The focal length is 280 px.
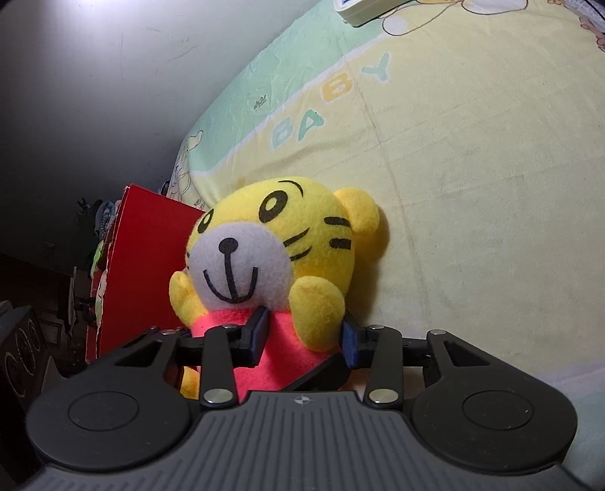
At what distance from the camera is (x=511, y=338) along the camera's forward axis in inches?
4.06

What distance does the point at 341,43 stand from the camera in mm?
273

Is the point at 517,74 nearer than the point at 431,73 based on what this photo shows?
Yes

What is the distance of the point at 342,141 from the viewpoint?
228 mm

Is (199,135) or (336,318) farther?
(199,135)

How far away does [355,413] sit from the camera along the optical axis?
5.2 centimetres

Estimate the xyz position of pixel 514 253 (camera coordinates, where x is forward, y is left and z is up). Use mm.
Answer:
(113, -105, -4)

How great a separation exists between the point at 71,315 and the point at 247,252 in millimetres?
1510

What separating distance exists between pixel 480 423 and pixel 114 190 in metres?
1.171

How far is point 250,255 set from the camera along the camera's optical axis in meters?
0.150

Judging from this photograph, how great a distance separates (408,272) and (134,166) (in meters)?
0.924

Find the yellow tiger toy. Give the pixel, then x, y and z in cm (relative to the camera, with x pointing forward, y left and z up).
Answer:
[280,272], at (14.8, 1.3, -1.4)

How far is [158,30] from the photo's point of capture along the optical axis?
38.2 cm

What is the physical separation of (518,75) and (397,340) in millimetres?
185

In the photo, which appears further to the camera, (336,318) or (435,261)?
(435,261)

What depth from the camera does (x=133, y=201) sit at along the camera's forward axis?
250 millimetres

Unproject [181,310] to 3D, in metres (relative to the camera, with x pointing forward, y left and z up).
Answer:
(0.176, 0.084, -0.044)

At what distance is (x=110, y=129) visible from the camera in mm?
616
